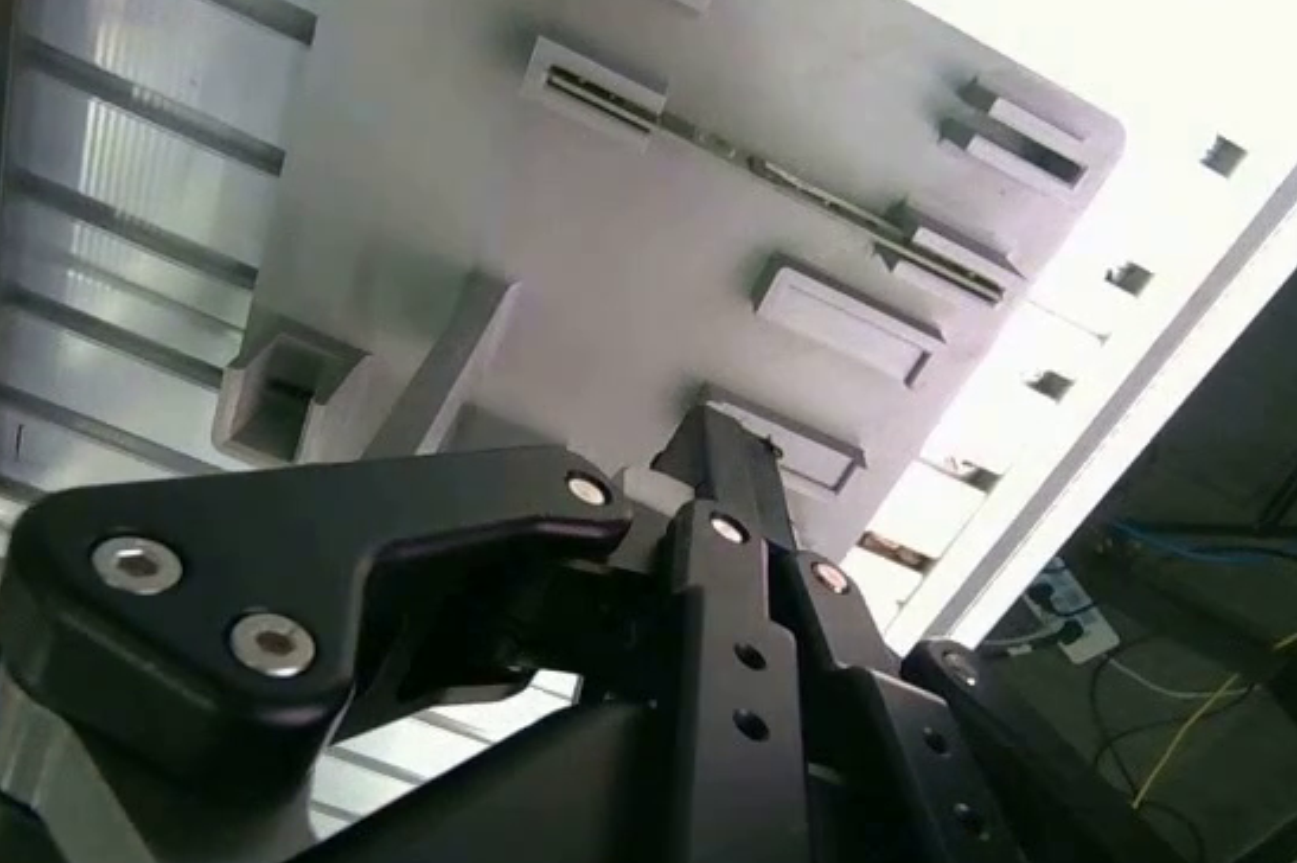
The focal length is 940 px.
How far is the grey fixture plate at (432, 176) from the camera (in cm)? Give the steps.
Physical size ≈ 21.1 cm
Opposite edges: (292, 102), (1011, 306)
Size in the image = √((1011 - 292)² + (306 - 102)²) = 747 px
Depth = focal length × physical size / size in the image = 940 × 21.1 / 747 = 26.6 cm
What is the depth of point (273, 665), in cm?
7.2
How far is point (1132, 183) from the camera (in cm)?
27.3
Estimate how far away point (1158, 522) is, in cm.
122.8
